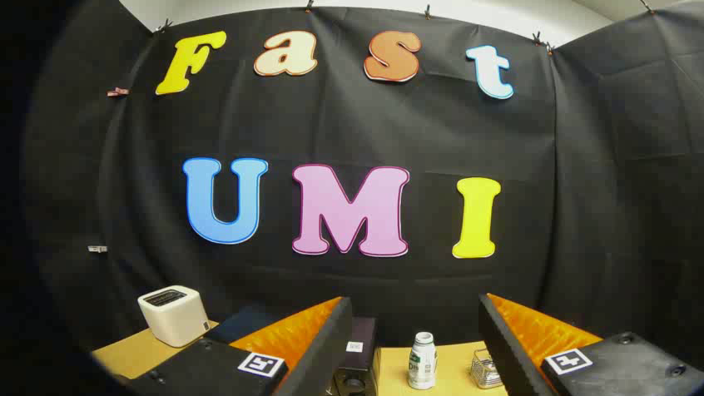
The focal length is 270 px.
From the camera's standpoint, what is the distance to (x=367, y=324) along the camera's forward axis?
1.854ft

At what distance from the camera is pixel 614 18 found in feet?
3.48

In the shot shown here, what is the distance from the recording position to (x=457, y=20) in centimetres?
91.0

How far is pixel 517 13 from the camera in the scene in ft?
3.73

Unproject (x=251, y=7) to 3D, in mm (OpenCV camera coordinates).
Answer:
(-596, -1048, 975)

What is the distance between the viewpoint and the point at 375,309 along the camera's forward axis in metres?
0.83

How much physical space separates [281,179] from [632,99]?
4.114 ft

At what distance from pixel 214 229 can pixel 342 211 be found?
46.4 cm

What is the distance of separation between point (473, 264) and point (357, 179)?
1.665 feet

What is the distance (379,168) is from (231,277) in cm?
66.9

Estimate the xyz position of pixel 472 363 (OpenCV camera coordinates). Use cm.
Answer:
(26.2, 48.4, 51.3)

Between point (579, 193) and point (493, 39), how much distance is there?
33.87 inches

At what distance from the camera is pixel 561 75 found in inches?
33.13

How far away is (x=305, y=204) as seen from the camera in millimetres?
857

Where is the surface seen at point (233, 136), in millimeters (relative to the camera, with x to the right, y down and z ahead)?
(-431, -233, 883)

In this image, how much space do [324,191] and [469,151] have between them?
0.51 metres

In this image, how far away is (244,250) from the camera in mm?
858

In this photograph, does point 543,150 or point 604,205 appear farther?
point 543,150

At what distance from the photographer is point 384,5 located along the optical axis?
974 mm
